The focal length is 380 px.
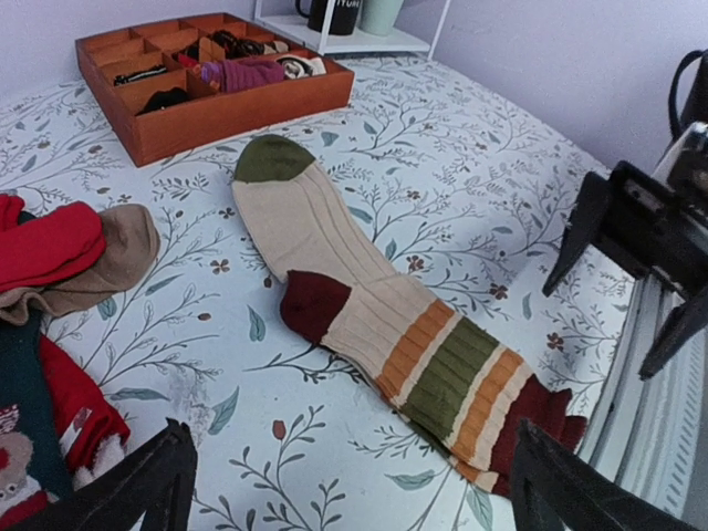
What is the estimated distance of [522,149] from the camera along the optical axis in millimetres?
492

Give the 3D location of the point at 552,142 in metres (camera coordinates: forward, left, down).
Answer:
(0.551, -0.339, -0.199)

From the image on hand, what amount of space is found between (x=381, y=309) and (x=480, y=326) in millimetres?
81

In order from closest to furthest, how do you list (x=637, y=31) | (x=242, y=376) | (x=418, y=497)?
(x=418, y=497)
(x=242, y=376)
(x=637, y=31)

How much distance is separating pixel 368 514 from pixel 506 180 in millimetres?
380

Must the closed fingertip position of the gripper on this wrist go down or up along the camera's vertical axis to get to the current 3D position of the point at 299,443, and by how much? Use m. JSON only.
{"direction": "down", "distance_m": 0.045}

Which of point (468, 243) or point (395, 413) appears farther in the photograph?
point (468, 243)

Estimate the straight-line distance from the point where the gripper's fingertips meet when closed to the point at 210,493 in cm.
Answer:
11.4

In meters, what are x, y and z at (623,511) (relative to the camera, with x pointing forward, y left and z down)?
(0.047, -0.052, 0.048)

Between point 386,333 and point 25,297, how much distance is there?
0.724 ft

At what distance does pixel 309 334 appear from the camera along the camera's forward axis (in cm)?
22.0

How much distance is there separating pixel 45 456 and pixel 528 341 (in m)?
0.314

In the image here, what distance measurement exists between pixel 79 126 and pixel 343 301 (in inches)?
14.16

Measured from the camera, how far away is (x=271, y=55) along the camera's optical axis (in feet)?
1.337

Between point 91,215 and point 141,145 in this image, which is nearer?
point 91,215

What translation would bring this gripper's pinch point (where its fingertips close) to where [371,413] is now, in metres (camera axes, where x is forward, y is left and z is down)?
(0.110, -0.011, 0.036)

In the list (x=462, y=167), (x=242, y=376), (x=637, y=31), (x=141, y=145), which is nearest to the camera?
(x=242, y=376)

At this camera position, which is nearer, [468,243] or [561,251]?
[561,251]

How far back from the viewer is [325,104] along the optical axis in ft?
1.385

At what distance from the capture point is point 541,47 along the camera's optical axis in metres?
0.583

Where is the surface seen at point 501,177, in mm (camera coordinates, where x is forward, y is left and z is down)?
(418, -180, -99)

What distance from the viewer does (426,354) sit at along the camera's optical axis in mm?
221

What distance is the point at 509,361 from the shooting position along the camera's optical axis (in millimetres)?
230

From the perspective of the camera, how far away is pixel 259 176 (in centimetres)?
28.3

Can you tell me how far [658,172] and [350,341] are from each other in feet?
0.814

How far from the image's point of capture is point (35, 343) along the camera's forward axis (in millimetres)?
160

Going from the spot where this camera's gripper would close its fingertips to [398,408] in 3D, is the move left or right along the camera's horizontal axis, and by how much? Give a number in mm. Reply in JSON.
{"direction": "right", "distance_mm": 27}
